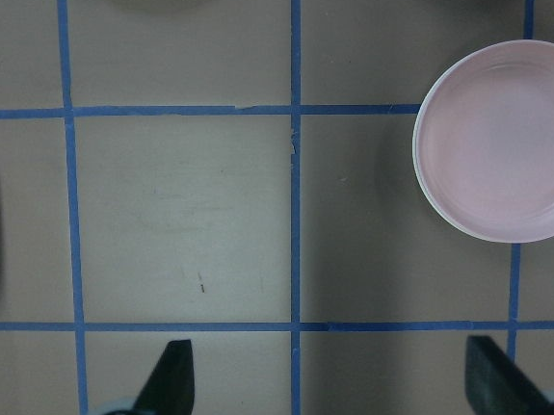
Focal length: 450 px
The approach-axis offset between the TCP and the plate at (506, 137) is 32.2 cm.
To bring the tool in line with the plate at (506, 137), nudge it right.
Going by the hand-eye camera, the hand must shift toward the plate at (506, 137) up.
